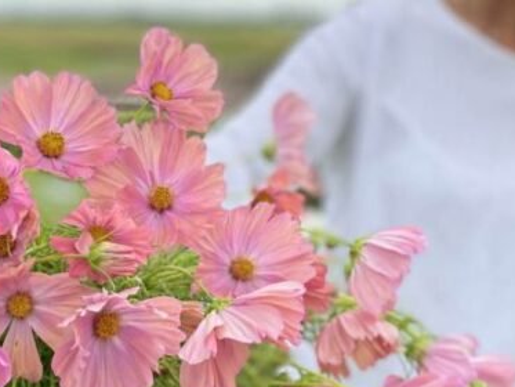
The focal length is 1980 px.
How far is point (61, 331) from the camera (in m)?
1.084
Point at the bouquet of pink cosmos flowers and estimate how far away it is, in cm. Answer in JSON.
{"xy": [149, 332], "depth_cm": 106.1}
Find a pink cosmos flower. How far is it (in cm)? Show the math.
Pixel: (163, 183)
Endpoints: (119, 152), (213, 217)
Apparent size = sqrt((213 - 119)^2 + (217 - 152)^2) = 114 px
Real size ≈ 6.6 cm
Distance = focal length * real size / apparent size = 1980 * 6.6 / 114 = 114.6 cm
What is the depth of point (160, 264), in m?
1.158
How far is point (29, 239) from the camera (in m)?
1.098
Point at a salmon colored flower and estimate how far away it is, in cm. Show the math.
Pixel: (58, 123)
Endpoints: (2, 98), (115, 149)
Apparent size = sqrt((115 - 2)^2 + (149 - 98)^2) = 124 px
Real size ≈ 7.0 cm
Distance = focal length * real size / apparent size = 1980 * 7.0 / 124 = 111.8 cm
